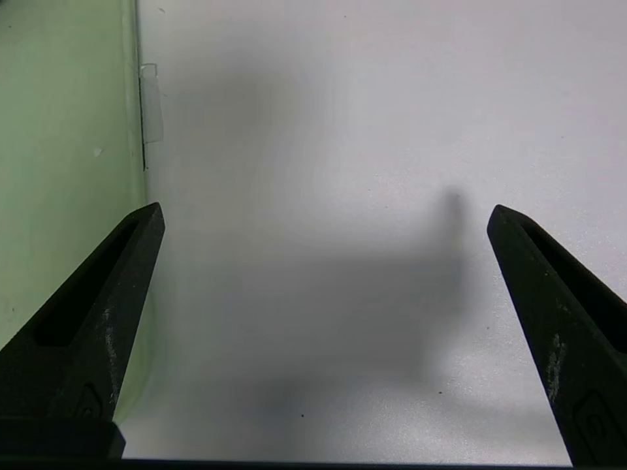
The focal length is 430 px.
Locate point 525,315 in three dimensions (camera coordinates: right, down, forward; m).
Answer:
(0.053, 0.020, 0.109)

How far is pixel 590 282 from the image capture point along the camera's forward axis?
96 millimetres

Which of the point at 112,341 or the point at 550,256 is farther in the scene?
the point at 550,256

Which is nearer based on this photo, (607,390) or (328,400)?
(607,390)

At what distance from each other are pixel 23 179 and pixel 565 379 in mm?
188

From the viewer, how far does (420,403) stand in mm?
150

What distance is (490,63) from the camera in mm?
157

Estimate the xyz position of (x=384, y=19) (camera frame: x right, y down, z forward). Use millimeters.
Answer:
(26, -80, 161)

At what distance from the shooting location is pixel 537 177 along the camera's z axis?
0.153 metres

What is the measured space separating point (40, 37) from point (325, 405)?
18.1 cm

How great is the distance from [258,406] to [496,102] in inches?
5.46

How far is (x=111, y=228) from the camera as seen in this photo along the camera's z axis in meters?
0.157

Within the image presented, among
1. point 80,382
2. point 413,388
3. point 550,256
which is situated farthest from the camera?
point 413,388

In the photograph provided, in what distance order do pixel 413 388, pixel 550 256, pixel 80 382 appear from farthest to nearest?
pixel 413 388 → pixel 550 256 → pixel 80 382

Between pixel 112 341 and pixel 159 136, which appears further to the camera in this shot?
pixel 159 136

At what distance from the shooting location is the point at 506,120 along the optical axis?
0.509 ft

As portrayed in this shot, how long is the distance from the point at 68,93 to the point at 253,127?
7.5 centimetres

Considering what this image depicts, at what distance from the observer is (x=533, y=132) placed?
6.08 inches

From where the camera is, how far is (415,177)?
155 mm

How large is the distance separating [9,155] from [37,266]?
1.81 inches

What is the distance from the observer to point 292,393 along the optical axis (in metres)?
0.152

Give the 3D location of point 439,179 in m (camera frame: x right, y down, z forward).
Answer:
(0.045, -0.020, 0.155)

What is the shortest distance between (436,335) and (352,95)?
92mm
